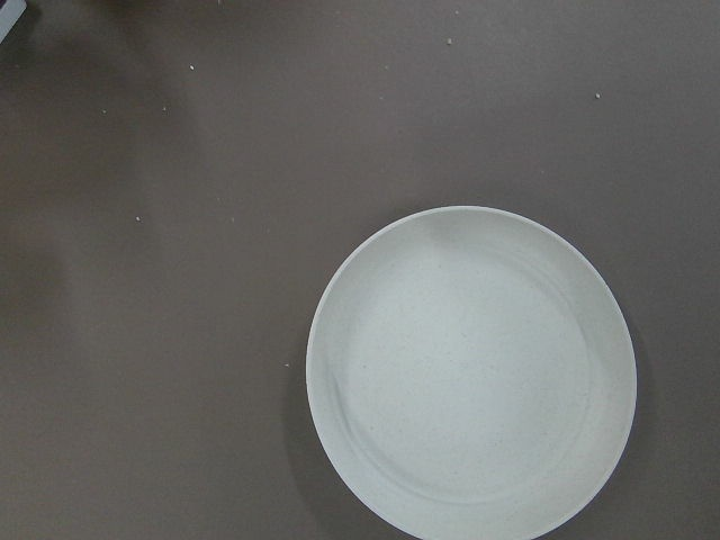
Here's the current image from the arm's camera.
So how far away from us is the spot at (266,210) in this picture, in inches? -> Looks like 13.5 in.
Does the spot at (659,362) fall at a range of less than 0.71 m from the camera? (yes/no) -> Yes
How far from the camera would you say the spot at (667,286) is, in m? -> Approximately 0.354 m.
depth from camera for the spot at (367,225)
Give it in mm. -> About 345 mm from the camera.
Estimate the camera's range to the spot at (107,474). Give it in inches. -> Approximately 12.0 in.
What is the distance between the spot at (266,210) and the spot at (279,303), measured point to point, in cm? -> Approximately 6.1 cm.
